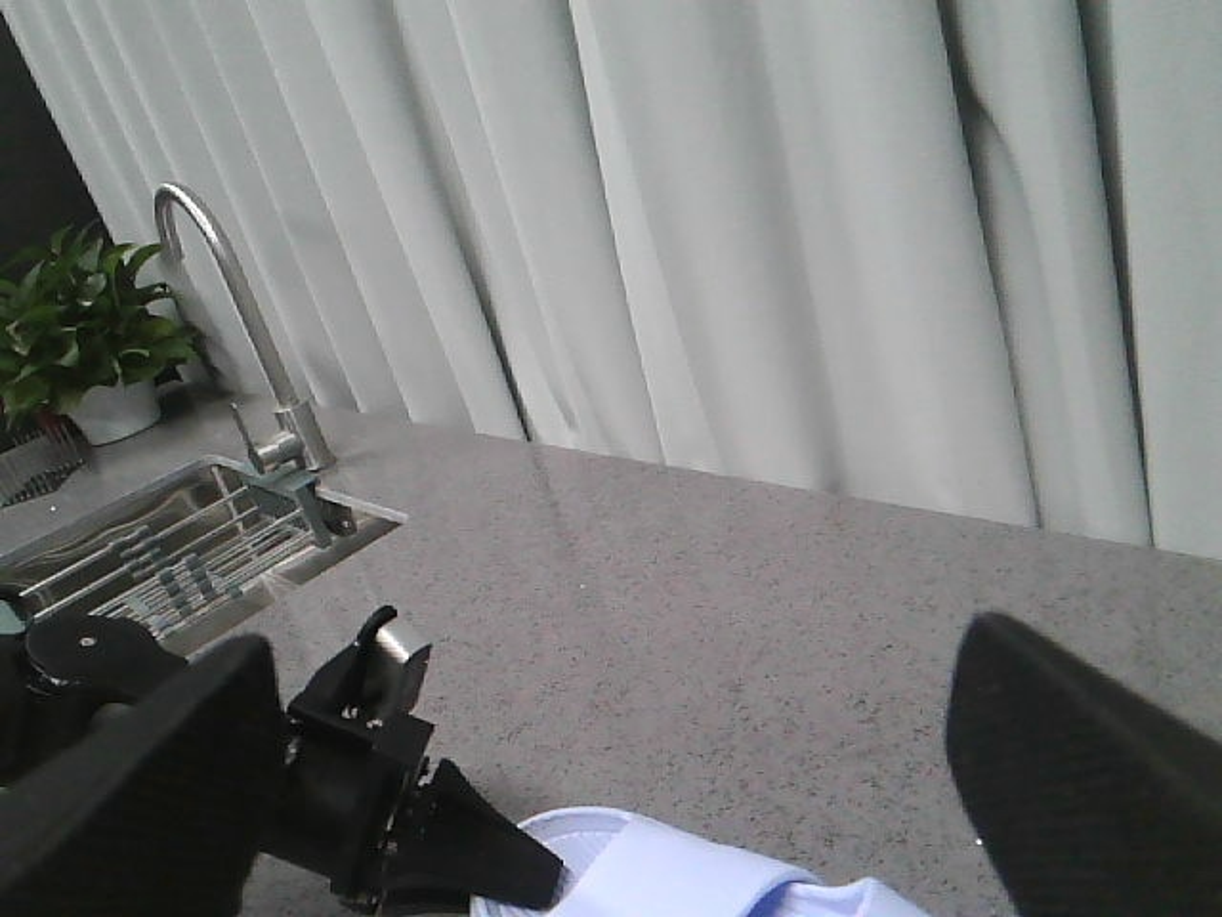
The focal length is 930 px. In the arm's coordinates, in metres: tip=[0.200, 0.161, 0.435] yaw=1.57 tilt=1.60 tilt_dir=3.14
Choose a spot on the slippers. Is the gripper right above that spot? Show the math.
Slippers: at (669, 870)
Where the gripper would land: below the image
Gap right in the image ≈ -0.036 m
Gap up in the image ≈ 0.204 m
Image right, in the arm's axes = (cos(yaw), sin(yaw)) = (cos(1.57), sin(1.57)) = (0.001, 1.000)
Image up, in the arm's axes = (-sin(yaw), cos(yaw)) = (-1.000, 0.001)
Move = gap right × image right + gap up × image up = -0.036 × (0.001, 1.000) + 0.204 × (-1.000, 0.001) = (-0.204, -0.036) m
Target = tip + move = (0.200, 0.161) + (-0.204, -0.036) = (-0.004, 0.125) m
Length of the move = √((-0.204)² + (-0.036)²) = 0.207 m
Lined up (within 0.02 m)? 0.207 ≥ 0.02, so no
